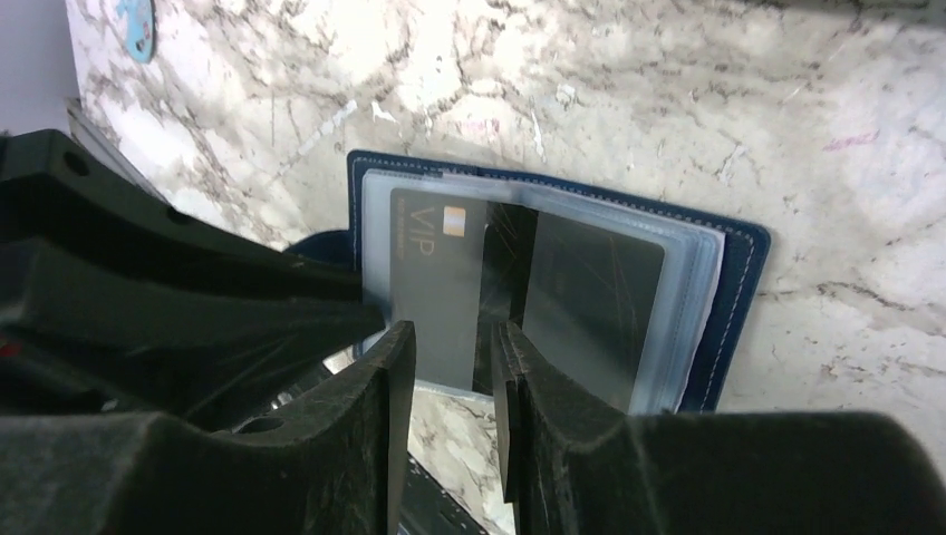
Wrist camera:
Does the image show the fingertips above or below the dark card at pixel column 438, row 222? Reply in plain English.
The fingertips appear below the dark card at pixel column 438, row 222 in the image.
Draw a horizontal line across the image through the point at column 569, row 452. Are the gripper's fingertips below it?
No.
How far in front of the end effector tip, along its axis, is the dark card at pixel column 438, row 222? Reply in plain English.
Depth-wise, along the approach, the dark card at pixel column 438, row 222 lies in front of the fingers by 0.050 metres.
